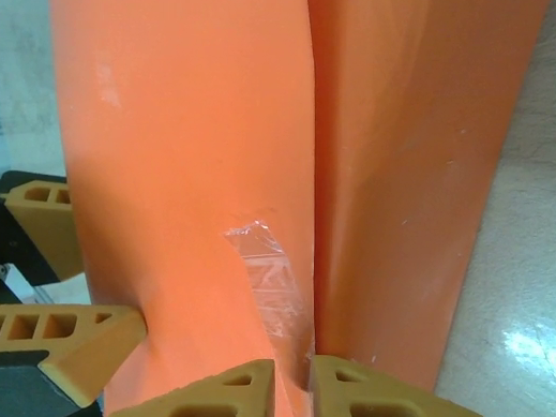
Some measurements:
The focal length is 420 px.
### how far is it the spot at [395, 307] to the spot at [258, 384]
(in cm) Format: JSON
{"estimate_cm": 5.4}

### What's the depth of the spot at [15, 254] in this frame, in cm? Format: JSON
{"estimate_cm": 21.6}

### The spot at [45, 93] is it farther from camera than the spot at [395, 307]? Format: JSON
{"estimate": true}

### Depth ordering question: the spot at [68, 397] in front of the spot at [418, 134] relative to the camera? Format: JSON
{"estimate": false}

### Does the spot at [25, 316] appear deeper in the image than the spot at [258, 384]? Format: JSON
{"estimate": true}

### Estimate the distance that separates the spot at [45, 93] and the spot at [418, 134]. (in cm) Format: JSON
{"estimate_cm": 42.3}

